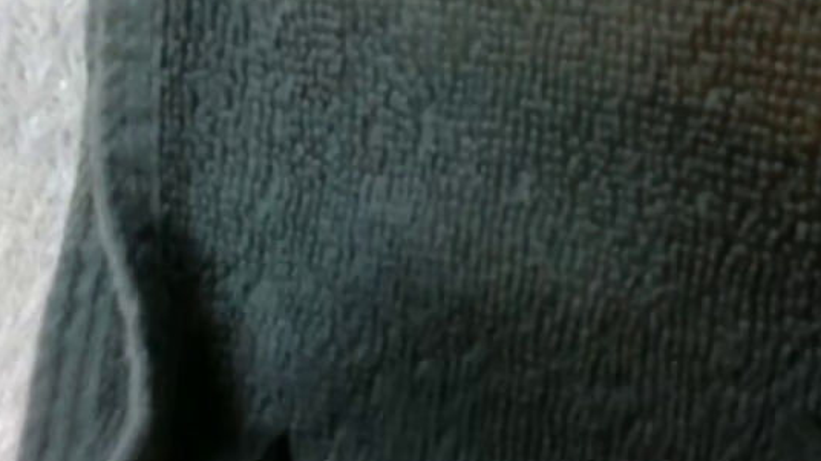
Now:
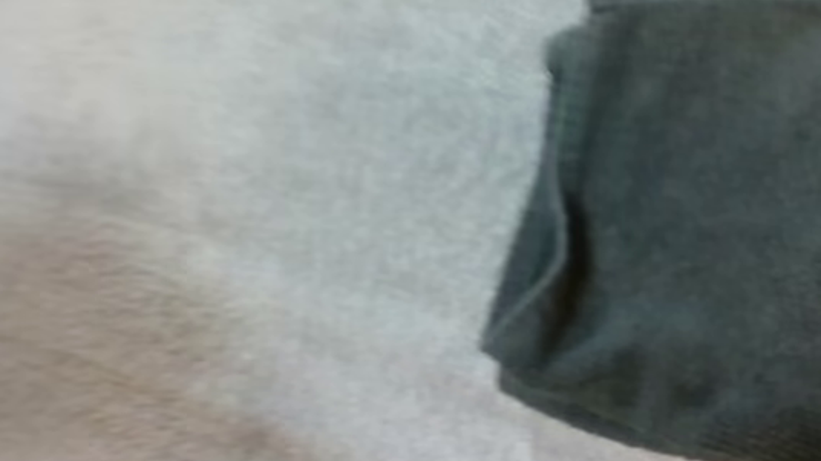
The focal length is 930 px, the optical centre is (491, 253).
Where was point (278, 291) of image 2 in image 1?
out of view
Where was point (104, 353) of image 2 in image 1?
out of view
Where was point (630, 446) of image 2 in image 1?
out of view
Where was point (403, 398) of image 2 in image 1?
out of view
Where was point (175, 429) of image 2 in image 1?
out of view
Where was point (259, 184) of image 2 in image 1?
out of view
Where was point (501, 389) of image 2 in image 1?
out of view
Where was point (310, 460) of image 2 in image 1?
out of view
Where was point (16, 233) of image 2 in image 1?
out of view
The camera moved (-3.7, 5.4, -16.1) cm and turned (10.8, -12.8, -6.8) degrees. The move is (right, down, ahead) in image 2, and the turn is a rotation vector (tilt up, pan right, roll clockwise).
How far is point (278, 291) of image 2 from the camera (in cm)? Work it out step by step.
Match in image 1: out of view, so can't triangulate
Depth by eye ≈ 40.7 cm
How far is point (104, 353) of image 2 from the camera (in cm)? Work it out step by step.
Match in image 1: out of view, so can't triangulate
Depth by eye ≈ 46.2 cm
